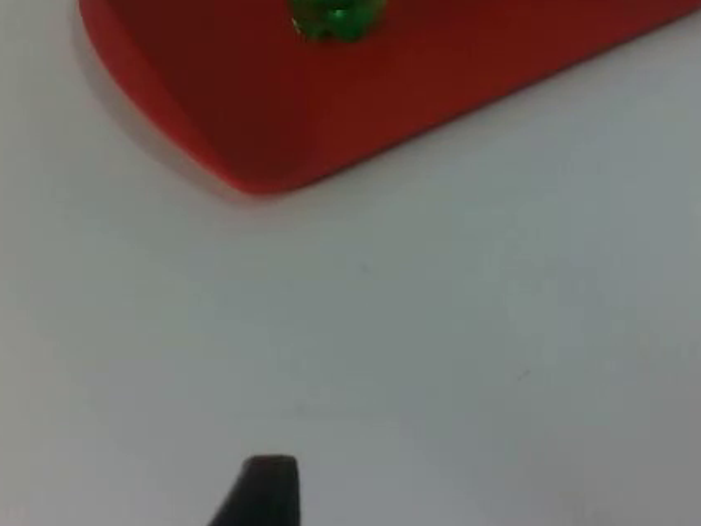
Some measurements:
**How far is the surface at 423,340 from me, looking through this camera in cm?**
47.9 cm

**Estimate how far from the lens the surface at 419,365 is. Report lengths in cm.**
47.0 cm

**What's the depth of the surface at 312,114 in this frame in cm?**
57.4 cm

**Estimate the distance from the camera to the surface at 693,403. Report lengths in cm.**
45.4 cm

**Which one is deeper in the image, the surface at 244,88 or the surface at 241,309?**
the surface at 244,88

